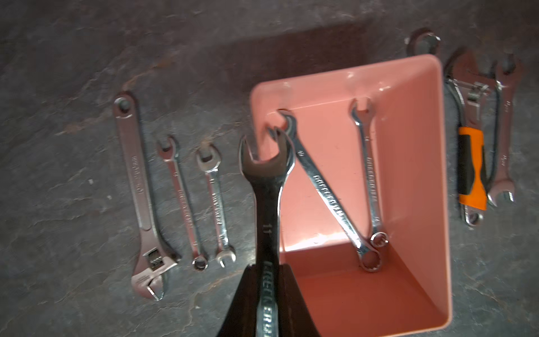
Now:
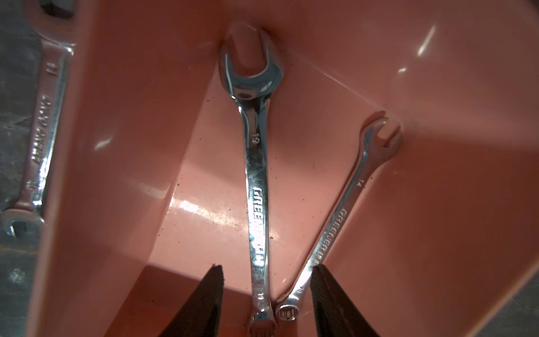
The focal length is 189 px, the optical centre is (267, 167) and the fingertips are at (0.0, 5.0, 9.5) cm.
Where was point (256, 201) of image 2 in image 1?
[319, 182]
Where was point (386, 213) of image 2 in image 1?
[392, 143]
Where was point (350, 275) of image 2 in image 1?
[397, 189]
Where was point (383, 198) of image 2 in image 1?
[386, 137]
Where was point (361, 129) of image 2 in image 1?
[348, 113]
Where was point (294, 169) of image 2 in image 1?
[328, 155]
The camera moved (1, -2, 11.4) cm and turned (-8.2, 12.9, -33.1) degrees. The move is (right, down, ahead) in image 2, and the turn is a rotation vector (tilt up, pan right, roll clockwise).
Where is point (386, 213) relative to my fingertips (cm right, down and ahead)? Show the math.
In image 1: (392, 143)
Lens distortion: small
Corrected for the turn = (392, 143) rotated by (8.2, -12.9, 33.1) degrees = (341, 175)
Disparity in x = 341 − 386 = -45 px
Pixels from centre = 341 − 267 = 74 px
Depth = (focal length × move right − pixels from centre × move ahead) ÷ disparity = (189 × 1 − 74 × 11.4) ÷ (-45) = (189 − 843.6) ÷ (-45) = -654.6 ÷ (-45) = 14.5 cm
Right of the camera ≈ 9.1 cm
Down from the camera ≈ 3.4 cm
From the fingertips = (right, down, depth) − fingertips = (9.1, 3.4, 14.5) − (0.0, 5.0, 9.5) = (9.1, -1.6, 5.0) cm
Between the fingers? no
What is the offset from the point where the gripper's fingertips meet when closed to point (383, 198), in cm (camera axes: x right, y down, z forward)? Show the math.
In image 1: (386, 137)
Lens distortion: small
Corrected for the turn = (386, 137) rotated by (8.2, -12.9, 33.1) degrees = (340, 167)
Disparity in x = 340 − 383 = -43 px
Pixels from centre = 340 − 267 = 73 px
Depth = (focal length × move right − pixels from centre × move ahead) ÷ disparity = (189 × 1 − 73 × 11.4) ÷ (-43) = (189 − 832.2) ÷ (-43) = -643.2 ÷ (-43) = 15.0 cm
Right of the camera ≈ 9.2 cm
Down from the camera ≈ 2.3 cm
From the fingertips = (right, down, depth) − fingertips = (9.2, 2.3, 15.0) − (0.0, 5.0, 9.5) = (9.2, -2.7, 5.5) cm
Between the fingers? no
